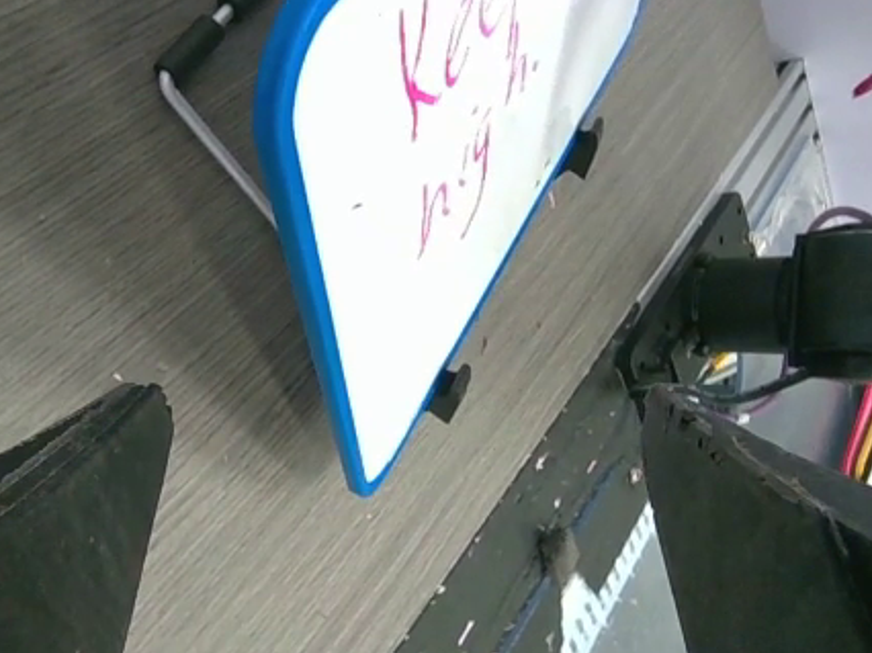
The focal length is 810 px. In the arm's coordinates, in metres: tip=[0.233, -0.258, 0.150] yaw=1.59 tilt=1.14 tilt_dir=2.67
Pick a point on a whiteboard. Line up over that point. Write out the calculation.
Whiteboard: pixel (443, 56)
Spot straight below the gripper: (88, 385)
Gap right in the image ≈ 0.030 m
Gap up in the image ≈ 0.078 m
Image right, in the arm's axes = (cos(yaw), sin(yaw)) = (cos(1.59), sin(1.59)) = (-0.019, 1.000)
Image up, in the arm's axes = (-sin(yaw), cos(yaw)) = (-1.000, -0.019)
Move = gap right × image right + gap up × image up = 0.030 × (-0.019, 1.000) + 0.078 × (-1.000, -0.019) = (-0.079, 0.029) m
New position = tip + move = (0.233, -0.258) + (-0.079, 0.029) = (0.154, -0.229) m
Distance to move = √((-0.079)² + 0.029²) = 0.084 m
Lined up already (within 0.02 m)? 0.084 ≥ 0.02, so no
